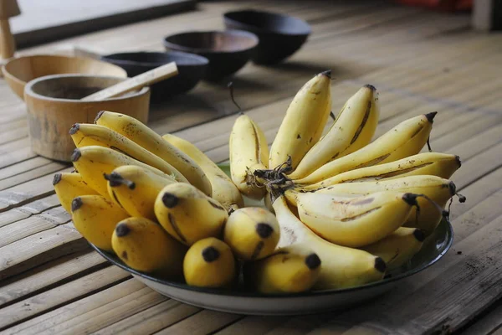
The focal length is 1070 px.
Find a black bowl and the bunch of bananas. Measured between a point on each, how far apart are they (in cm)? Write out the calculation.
Black bowl: at (158, 59), depth ~ 132.2 cm
Bunch of bananas: at (298, 188), depth ~ 81.2 cm
Gap in the image plane ~ 21.2 cm
Depth gap = 132.2 - 81.2 = 51.0 cm
Straight-line distance = sqrt(gap in the image plane**2 + depth gap**2) = sqrt(21.2**2 + 51.0**2) = 55.2 cm
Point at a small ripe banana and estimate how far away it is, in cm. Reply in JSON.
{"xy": [406, 185], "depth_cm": 76.2}
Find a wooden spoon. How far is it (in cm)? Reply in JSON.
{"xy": [135, 82], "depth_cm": 110.3}
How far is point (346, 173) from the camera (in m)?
0.81
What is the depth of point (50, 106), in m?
1.03
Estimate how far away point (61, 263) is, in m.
0.86
